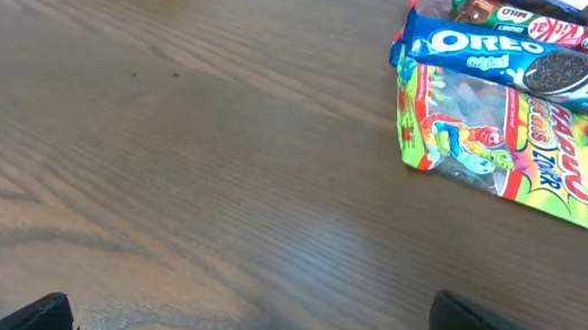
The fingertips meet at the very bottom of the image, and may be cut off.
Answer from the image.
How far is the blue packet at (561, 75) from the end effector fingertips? 13.8 inches
